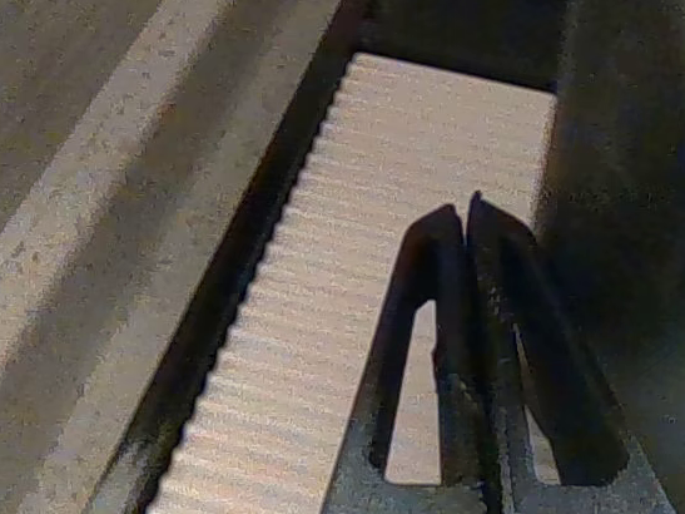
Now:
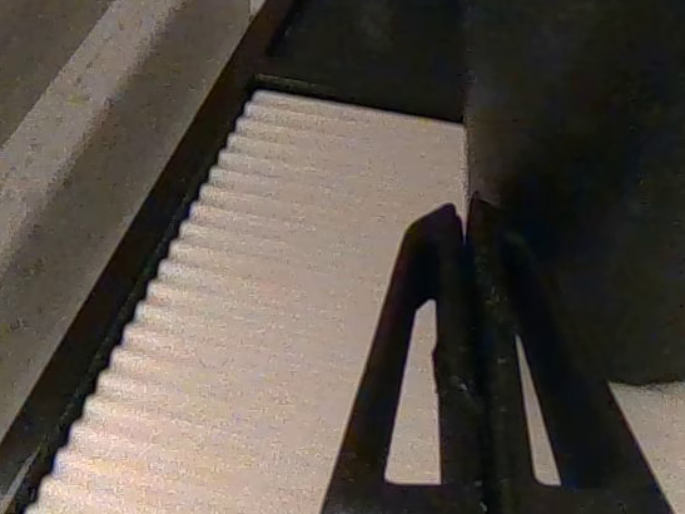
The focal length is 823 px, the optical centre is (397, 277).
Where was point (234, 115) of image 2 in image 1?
[338, 76]
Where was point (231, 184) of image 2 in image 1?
[335, 147]
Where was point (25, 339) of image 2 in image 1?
[114, 281]
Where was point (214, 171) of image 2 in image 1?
[321, 132]
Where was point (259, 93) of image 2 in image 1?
[359, 55]
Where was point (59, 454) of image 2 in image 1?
[208, 376]
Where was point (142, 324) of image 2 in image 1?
[271, 263]
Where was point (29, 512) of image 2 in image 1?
[186, 426]
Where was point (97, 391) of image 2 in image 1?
[236, 322]
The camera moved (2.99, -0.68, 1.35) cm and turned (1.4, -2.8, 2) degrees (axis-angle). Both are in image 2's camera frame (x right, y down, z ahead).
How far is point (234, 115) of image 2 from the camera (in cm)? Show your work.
In image 1: (338, 76)
Lens distortion: small
Without the rotation = (338, 76) rotated by (-1.4, 2.8, -2) degrees = (372, 99)
Disparity in x = 372 - 234 = 138 px
Pixels from centre = 372 - 397 = -25 px
Depth = (focal length * move right - pixels from centre * move ahead) / disparity = (823 * 2.99 - (-25) * 1.35) / 138 = (2460.77 - (-33.75)) / 138 = 2494.52 / 138 = 18.1 cm
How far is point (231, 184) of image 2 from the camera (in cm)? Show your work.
In image 1: (335, 147)
Lens distortion: small
Without the rotation = (335, 147) rotated by (-1.4, 2.8, -2) degrees = (371, 169)
Disparity in x = 371 - 231 = 140 px
Pixels from centre = 371 - 397 = -26 px
Depth = (focal length * move right - pixels from centre * move ahead) / disparity = (823 * 2.99 - (-26) * 1.35) / 140 = (2460.77 - (-35.1)) / 140 = 2495.87 / 140 = 17.8 cm
